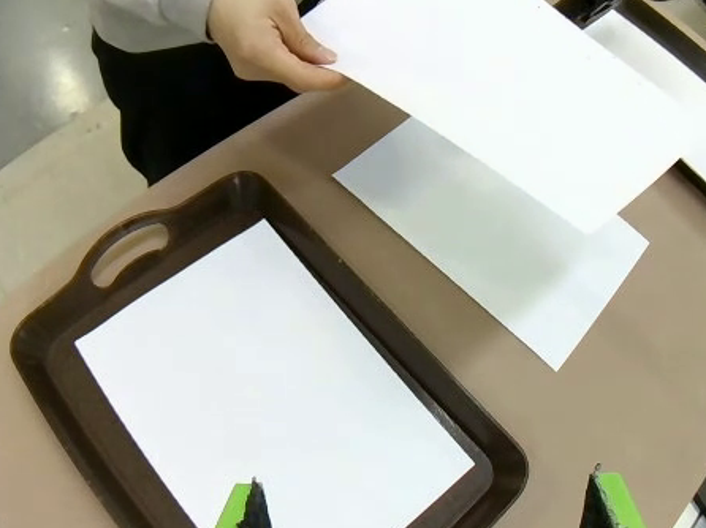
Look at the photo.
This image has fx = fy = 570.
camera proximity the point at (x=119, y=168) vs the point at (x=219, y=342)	The point at (x=219, y=342)
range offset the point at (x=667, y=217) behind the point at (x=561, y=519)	0.171 m
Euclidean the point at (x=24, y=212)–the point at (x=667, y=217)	1.634 m
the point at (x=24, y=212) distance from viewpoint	1.516 m
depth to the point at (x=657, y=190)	0.631 m
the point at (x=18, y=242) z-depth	1.469 m
